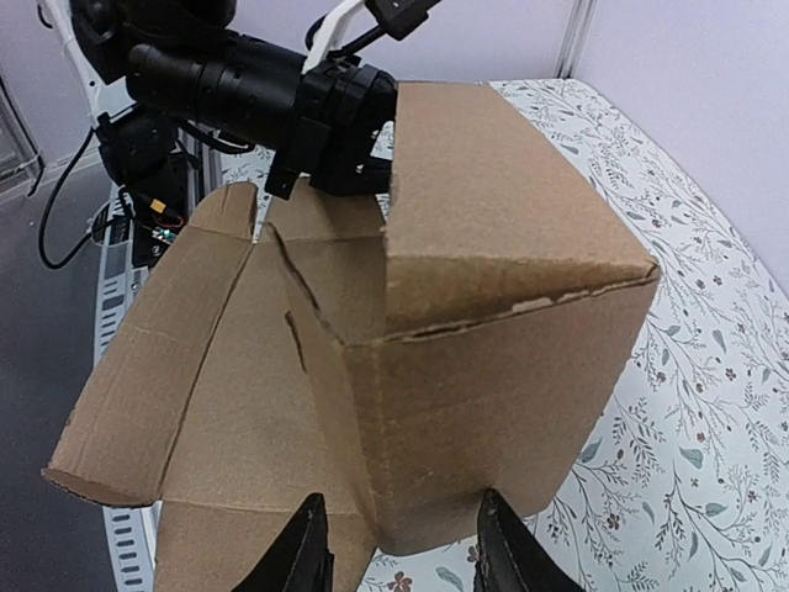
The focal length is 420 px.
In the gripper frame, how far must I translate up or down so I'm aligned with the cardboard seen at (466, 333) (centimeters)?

From the hand camera's perspective, the cardboard seen at (466, 333) is offset from the gripper centerline by 5.5 centimeters up.

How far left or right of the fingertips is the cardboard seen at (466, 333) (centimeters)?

To be in line with the cardboard seen at (466, 333), the fingertips should slide 0.9 centimeters right.

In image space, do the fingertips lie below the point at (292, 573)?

No.

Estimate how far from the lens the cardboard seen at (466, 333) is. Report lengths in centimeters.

From the viewpoint of this photo, the cardboard seen at (466, 333) is 6.3 centimeters away.

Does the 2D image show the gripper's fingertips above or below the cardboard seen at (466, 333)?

In the 2D image, the gripper's fingertips are below the cardboard seen at (466, 333).

